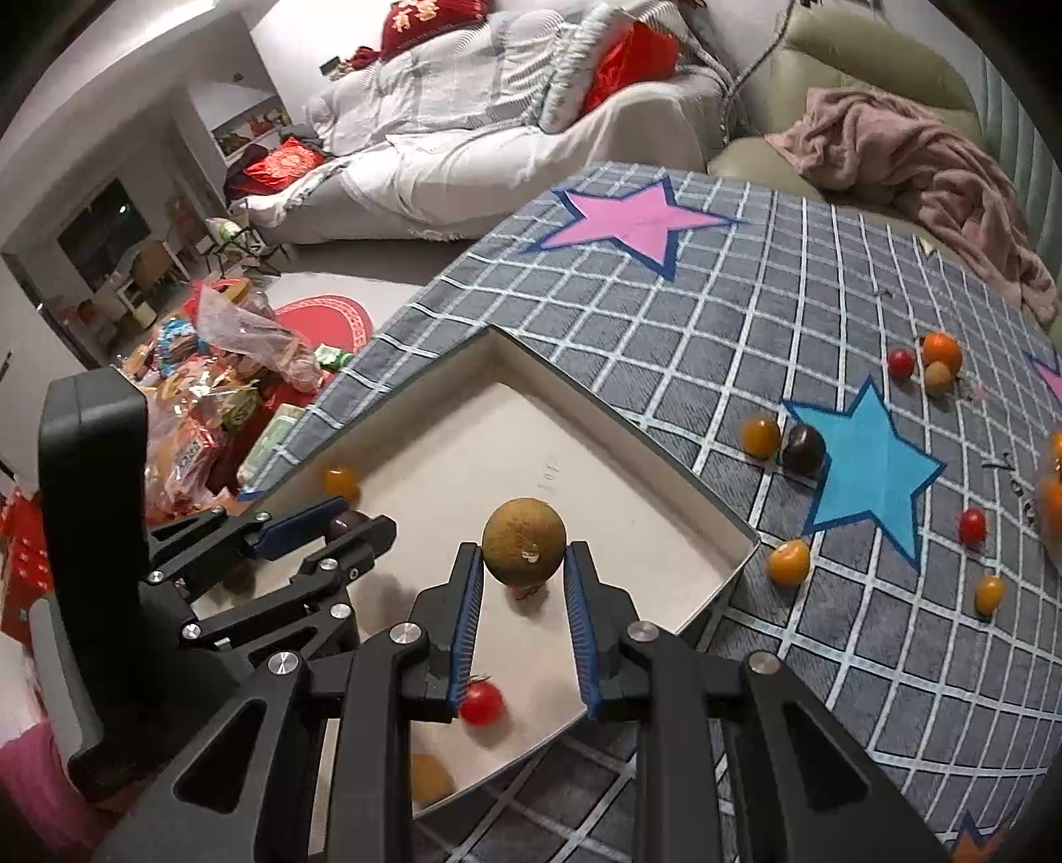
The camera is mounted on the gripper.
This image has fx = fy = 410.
Is the tan round fruit at (525, 542) too wide to fit between gripper fingers that open to 2.2 inches?
(A) No
(B) Yes
(A)
Pick farther or closer: relative to the camera, which way must the tan round fruit at (525, 542) move to reach the tray at (614, 422)?
(A) closer
(B) farther
(B)
